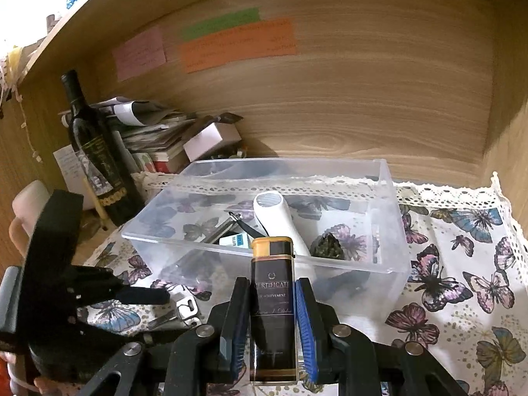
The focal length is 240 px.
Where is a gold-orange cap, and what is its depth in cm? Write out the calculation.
Location: (262, 247)
Opposite edges: (251, 247), (292, 245)
Apparent size = √((292 − 251)² + (247 − 245)²) = 41 px
Real size ≈ 2.2 cm
Distance = focal length × real size / apparent size = 240 × 2.2 / 41 = 12.9 cm
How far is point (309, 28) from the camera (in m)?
0.250
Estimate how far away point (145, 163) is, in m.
0.353
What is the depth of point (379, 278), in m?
0.145
